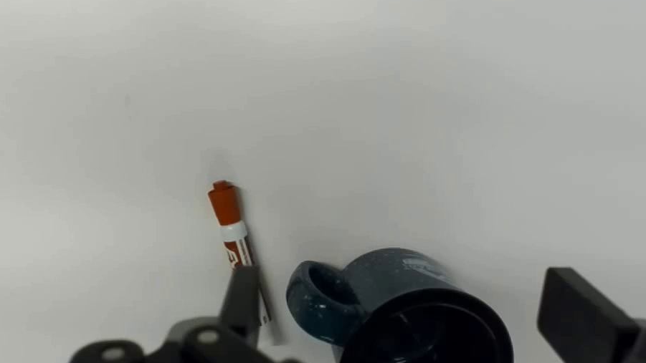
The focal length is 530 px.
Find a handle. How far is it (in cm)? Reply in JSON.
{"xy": [327, 311], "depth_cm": 29.7}
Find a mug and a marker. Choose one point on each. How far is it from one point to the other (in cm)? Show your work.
Mug: pixel (419, 338), depth ≈ 34.0 cm
Marker: pixel (221, 195), depth ≈ 32.9 cm
Gap in the image plane ≈ 15.6 cm
Depth gap = 34.0 − 32.9 = 1.1 cm
Distance = √(gap in the image plane² + depth gap²) = √(15.6² + 1.1²) = 15.6 cm
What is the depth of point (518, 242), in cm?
36.9
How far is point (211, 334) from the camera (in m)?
0.115
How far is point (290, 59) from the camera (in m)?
0.322
